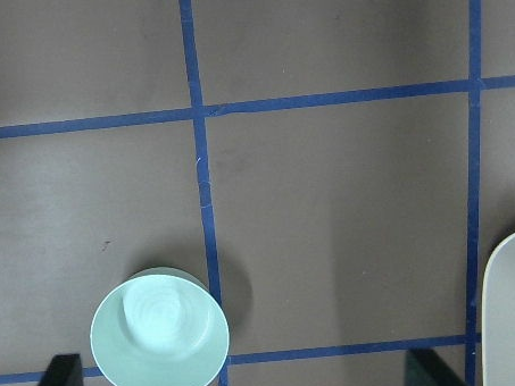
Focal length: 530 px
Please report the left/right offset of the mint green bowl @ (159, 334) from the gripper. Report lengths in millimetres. 52 millimetres left
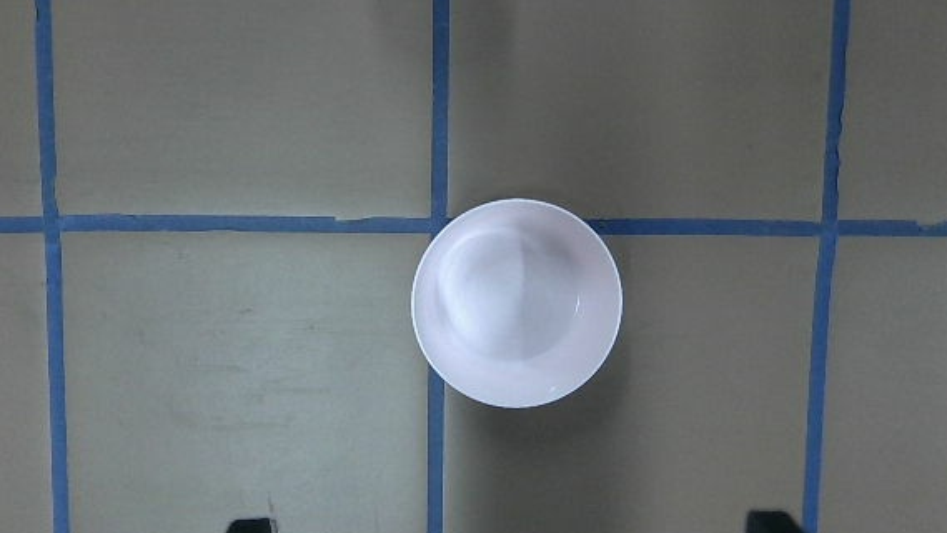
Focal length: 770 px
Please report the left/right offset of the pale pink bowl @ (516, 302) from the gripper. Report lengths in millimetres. 30 millimetres right
